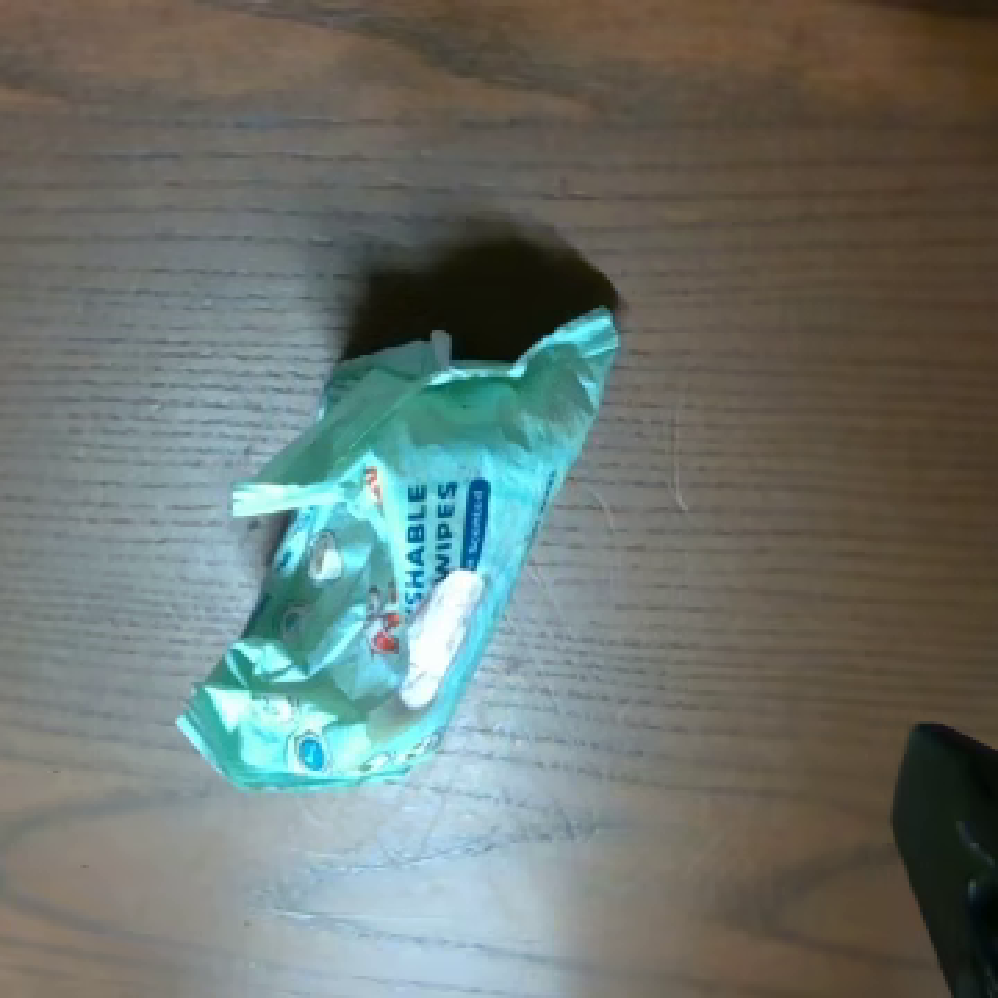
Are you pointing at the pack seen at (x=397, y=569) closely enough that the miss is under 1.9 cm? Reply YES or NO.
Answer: YES.
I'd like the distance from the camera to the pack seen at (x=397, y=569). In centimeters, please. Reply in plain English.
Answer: Looks like 16.0 cm.
